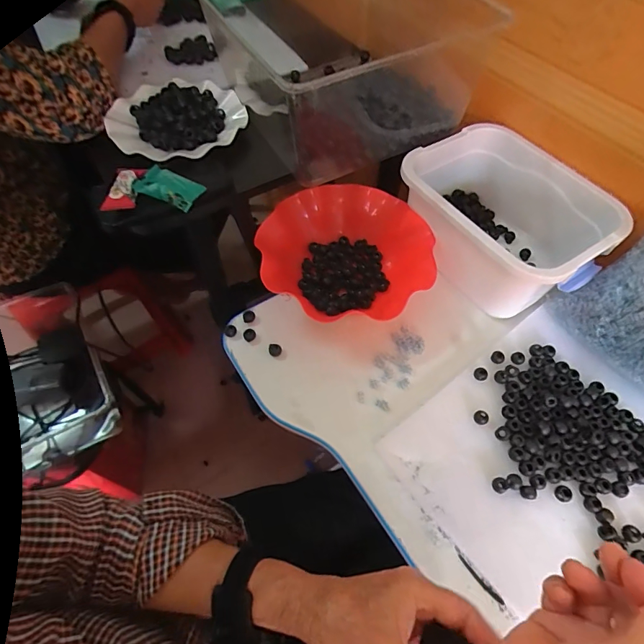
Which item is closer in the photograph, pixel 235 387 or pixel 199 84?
pixel 199 84

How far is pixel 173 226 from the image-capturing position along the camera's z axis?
50.0 cm

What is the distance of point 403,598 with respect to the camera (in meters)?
0.281

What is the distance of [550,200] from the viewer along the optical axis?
574mm

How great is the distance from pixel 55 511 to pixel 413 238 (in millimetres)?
484

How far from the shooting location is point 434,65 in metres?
0.542

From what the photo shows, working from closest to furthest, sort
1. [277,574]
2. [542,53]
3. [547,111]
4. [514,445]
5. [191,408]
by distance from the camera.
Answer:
[277,574]
[514,445]
[542,53]
[547,111]
[191,408]

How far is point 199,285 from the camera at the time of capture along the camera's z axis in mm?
1410

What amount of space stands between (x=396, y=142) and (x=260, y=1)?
22.73 inches

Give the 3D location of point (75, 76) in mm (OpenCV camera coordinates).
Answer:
(-325, -323, 531)

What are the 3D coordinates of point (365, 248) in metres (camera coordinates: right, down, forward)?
(0.065, -0.110, 0.601)

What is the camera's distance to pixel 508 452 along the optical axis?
43.4cm

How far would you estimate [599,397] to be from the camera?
465 mm

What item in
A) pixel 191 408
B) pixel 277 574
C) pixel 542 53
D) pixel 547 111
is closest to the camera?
pixel 277 574

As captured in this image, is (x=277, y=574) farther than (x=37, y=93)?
No

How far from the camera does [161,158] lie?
1.744 feet

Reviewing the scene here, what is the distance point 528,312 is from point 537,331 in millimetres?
36

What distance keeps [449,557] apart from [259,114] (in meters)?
0.606

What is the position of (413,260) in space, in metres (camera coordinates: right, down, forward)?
(0.122, -0.082, 0.537)

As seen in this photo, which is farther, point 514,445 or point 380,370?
point 380,370

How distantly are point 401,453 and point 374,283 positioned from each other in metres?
0.231

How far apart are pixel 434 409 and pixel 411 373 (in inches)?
2.12

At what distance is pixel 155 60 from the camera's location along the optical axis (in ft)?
2.366
